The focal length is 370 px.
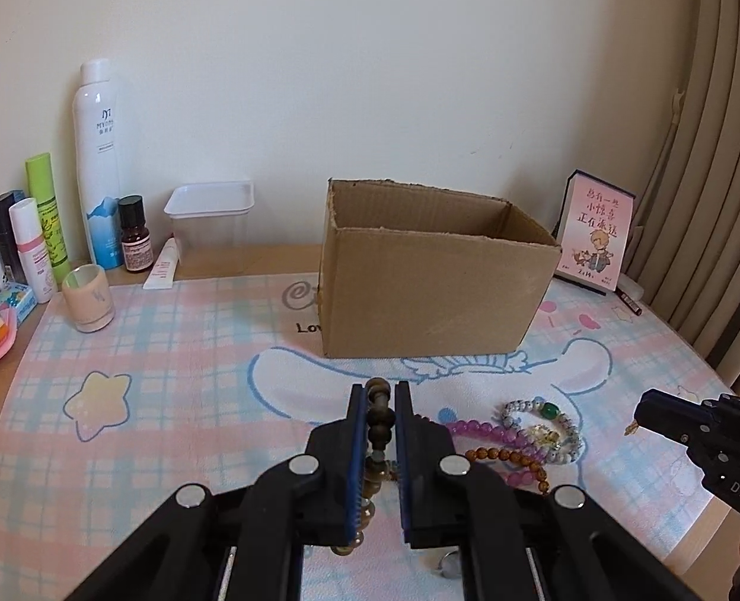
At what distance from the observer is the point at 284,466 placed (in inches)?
3.04

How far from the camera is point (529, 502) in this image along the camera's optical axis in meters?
0.07

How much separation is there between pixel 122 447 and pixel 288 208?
33.6 cm

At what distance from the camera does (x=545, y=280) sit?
0.27 meters

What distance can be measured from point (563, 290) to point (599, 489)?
293mm

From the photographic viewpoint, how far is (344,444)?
0.09 m

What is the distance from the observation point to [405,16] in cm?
33.6

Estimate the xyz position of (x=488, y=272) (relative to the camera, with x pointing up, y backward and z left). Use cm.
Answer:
(2.1, -25.6, -8.6)

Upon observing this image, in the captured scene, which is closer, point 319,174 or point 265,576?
point 265,576

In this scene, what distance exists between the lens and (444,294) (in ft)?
0.86

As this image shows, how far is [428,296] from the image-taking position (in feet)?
0.86

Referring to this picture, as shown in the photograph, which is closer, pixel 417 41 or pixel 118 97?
pixel 118 97

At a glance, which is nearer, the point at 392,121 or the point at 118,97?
the point at 118,97

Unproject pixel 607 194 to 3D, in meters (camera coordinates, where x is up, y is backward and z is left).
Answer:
(0.154, -0.426, -0.338)

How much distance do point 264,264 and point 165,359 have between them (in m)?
0.17

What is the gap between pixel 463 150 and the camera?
460 mm

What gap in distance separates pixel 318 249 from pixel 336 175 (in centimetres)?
9.6
